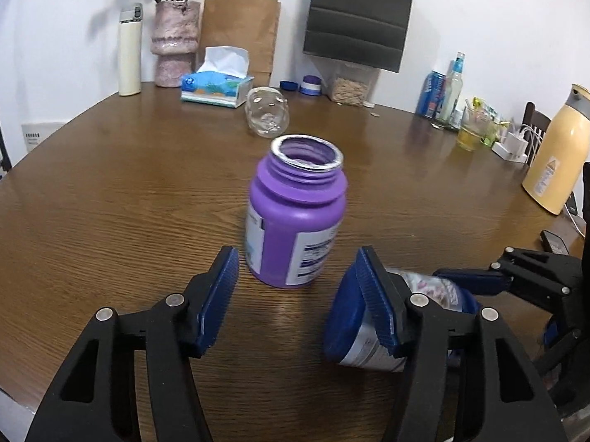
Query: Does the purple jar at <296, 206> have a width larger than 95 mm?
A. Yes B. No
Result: B
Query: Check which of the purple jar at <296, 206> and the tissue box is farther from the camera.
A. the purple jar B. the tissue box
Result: B
